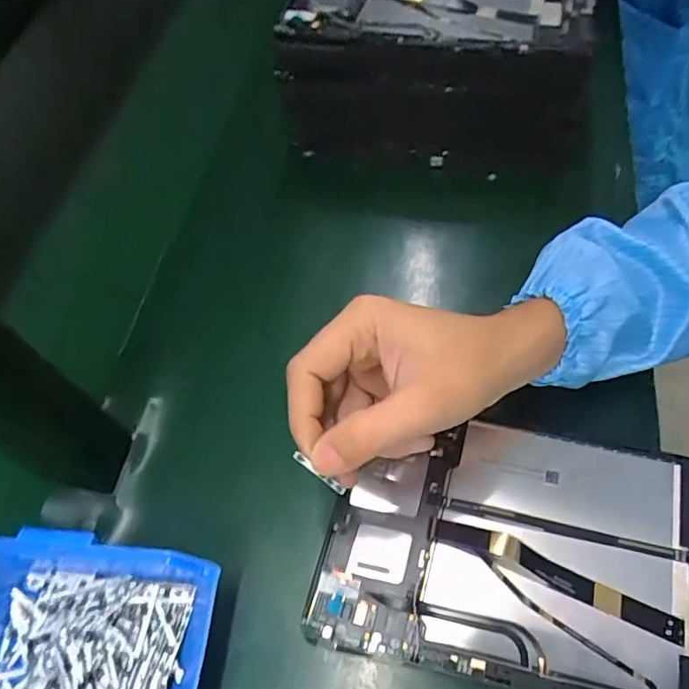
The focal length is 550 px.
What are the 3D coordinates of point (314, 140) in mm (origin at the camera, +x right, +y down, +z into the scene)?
(-24, -178, 512)

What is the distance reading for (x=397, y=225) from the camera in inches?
18.60

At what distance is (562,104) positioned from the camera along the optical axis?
45.0cm

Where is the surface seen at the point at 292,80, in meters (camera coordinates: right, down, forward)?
(-0.039, -0.210, 0.474)

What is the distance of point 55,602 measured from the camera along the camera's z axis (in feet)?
1.07

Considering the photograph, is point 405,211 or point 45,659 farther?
point 405,211

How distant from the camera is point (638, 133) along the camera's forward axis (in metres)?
0.76

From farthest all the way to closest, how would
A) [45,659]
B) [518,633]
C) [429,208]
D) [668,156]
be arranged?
1. [668,156]
2. [429,208]
3. [45,659]
4. [518,633]

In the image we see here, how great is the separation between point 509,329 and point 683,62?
0.57m

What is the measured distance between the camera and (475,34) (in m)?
0.43

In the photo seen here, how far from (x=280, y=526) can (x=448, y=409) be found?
0.558ft

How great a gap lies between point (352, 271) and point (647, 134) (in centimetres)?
53.9

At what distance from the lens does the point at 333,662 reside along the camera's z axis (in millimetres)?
301

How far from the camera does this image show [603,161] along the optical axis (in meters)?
0.49

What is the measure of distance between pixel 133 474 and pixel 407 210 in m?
0.34

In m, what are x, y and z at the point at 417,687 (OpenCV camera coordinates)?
(0.040, 0.188, 0.283)

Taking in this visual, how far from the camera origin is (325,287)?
510mm

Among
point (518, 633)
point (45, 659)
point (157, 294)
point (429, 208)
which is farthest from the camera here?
point (429, 208)

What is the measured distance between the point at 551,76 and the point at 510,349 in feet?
0.84

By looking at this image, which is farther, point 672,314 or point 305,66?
point 305,66

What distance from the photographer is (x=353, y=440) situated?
0.24 m

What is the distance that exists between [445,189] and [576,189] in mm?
122

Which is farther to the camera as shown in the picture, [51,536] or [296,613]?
[296,613]
